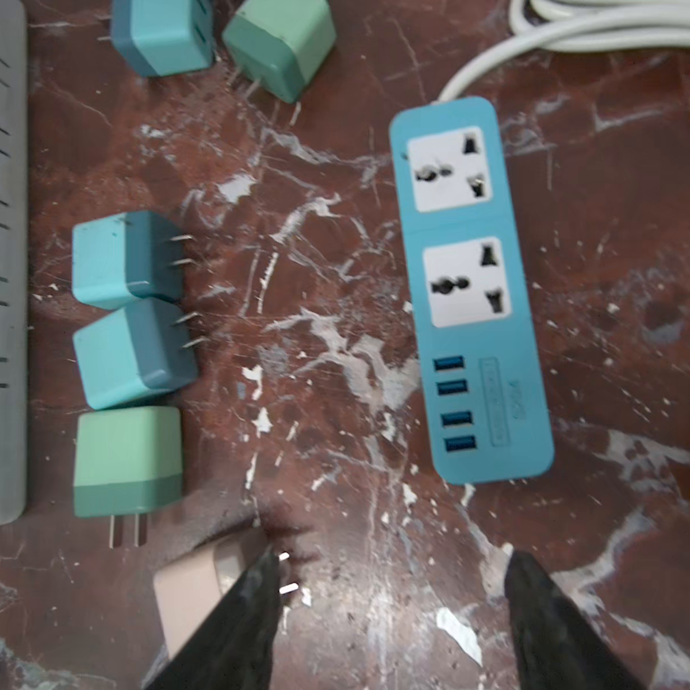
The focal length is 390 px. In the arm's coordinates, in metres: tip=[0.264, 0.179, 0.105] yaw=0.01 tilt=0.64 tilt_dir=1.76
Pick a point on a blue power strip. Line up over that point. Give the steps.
Blue power strip: pixel (468, 288)
Going straight down, the gripper lands at: (416, 494)
Gap right in the picture ~ 0.025 m
Gap up in the picture ~ 0.087 m
Picture right, in the arm's axes = (cos(yaw), sin(yaw)) = (cos(0.01), sin(0.01)) = (1.000, 0.010)
Picture up, in the arm's axes = (-sin(yaw), cos(yaw)) = (-0.010, 1.000)
Move = gap right * picture right + gap up * picture up = 0.025 * (1.000, 0.010) + 0.087 * (-0.010, 1.000) = (0.024, 0.087) m
New position = tip + move = (0.264, 0.179) + (0.024, 0.087) = (0.288, 0.266) m
Distance to move = sqrt(0.024**2 + 0.087**2) = 0.090 m
Lined up to begin with (within 0.02 m)? 0.090 >= 0.02, so no
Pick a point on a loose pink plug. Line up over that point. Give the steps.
Loose pink plug: pixel (191, 590)
Going straight down, the gripper lands at: (416, 494)
Gap right in the picture ~ -0.098 m
Gap up in the picture ~ -0.036 m
Picture right, in the arm's axes = (cos(yaw), sin(yaw)) = (cos(0.01), sin(0.01)) = (1.000, 0.010)
Picture up, in the arm's axes = (-sin(yaw), cos(yaw)) = (-0.010, 1.000)
Move = gap right * picture right + gap up * picture up = -0.098 * (1.000, 0.010) + (-0.036) * (-0.010, 1.000) = (-0.098, -0.037) m
New position = tip + move = (0.264, 0.179) + (-0.098, -0.037) = (0.166, 0.142) m
Distance to move = sqrt((-0.098)**2 + (-0.037)**2) = 0.105 m
Lined up to begin with (within 0.02 m)? 0.105 >= 0.02, so no
